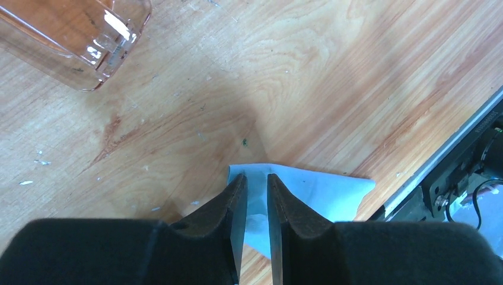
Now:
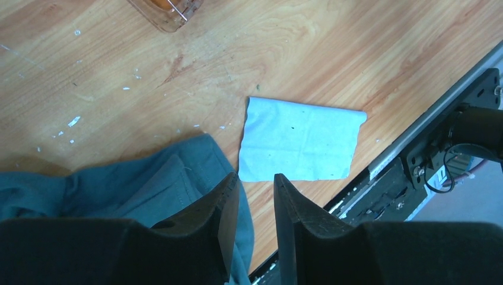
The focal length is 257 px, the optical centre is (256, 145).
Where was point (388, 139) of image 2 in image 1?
[412, 169]
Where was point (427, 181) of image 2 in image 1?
[448, 208]
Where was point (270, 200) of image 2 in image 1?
[265, 267]
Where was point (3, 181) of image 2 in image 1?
out of view
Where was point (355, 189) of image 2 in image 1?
hidden
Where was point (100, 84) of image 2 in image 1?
out of view
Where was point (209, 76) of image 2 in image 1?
[167, 141]
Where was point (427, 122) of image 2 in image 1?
[457, 142]
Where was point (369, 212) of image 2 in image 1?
hidden
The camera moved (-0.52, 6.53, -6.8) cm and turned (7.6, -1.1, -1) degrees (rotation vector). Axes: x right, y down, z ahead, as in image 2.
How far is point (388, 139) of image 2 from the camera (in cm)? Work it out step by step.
In image 1: (412, 169)
Lens distortion: small
Without the rotation = (412, 169) rotated by (-7.6, 1.1, 1) degrees = (422, 207)
Parallax in y = 207 − 139 = 68 px
Pixels from centre = 207 − 145 = 62 px
Depth = (focal length × move down − pixels from centre × move ahead) ÷ parallax = (257 × 6.53 − 62 × (-6.8)) ÷ 68 = (1678.21 − (-421.6)) ÷ 68 = 2099.81 ÷ 68 = 30.9 cm
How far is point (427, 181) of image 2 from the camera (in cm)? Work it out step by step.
In image 1: (448, 208)
Lens distortion: small
Without the rotation = (448, 208) rotated by (-7.6, 1.1, 1) degrees = (463, 251)
Parallax in y = 251 − 181 = 70 px
Pixels from centre = 251 − 145 = 106 px
Depth = (focal length × move down − pixels from centre × move ahead) ÷ parallax = (257 × 6.53 − 106 × (-6.8)) ÷ 70 = (1678.21 − (-720.8)) ÷ 70 = 2399.01 ÷ 70 = 34.3 cm
